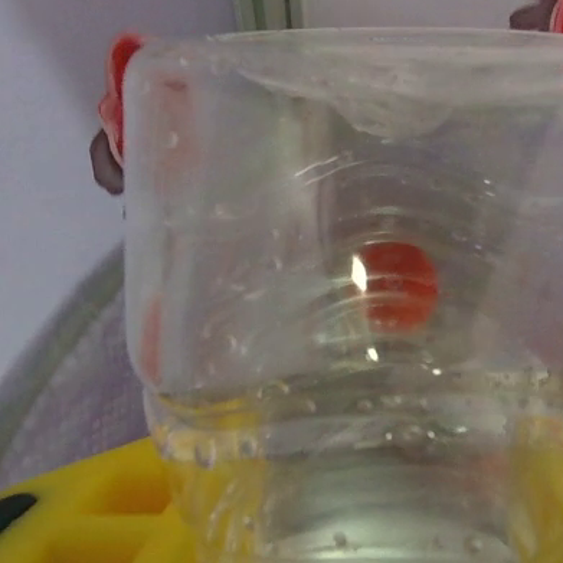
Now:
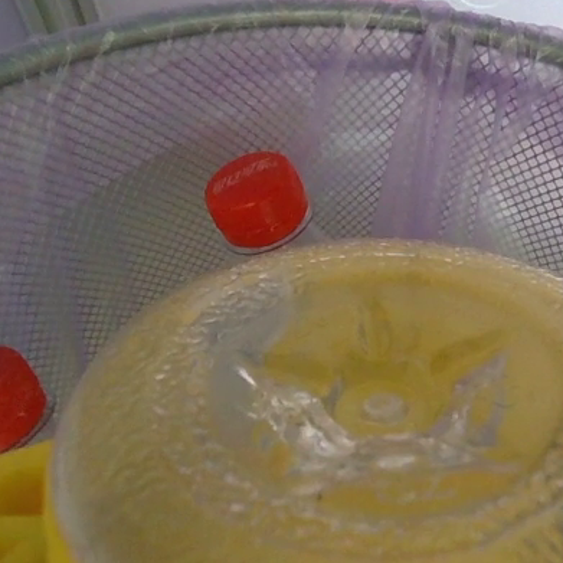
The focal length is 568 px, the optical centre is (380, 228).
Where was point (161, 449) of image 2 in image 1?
out of view
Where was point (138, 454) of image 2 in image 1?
out of view
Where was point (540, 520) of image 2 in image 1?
out of view
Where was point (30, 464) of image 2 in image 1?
on the gripper
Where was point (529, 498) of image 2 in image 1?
out of view
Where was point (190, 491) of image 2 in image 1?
out of view
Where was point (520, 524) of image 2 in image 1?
out of view
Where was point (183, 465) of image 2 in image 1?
out of view
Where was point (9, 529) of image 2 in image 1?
on the gripper
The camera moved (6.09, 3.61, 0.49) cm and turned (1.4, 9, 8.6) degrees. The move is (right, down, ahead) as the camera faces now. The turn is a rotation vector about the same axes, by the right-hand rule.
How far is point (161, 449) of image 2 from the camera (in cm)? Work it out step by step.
In image 1: out of view, so can't triangulate
Depth ≈ 6.5 cm
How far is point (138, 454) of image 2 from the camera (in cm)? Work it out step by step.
In image 1: out of view, so can't triangulate
Depth ≈ 6.5 cm
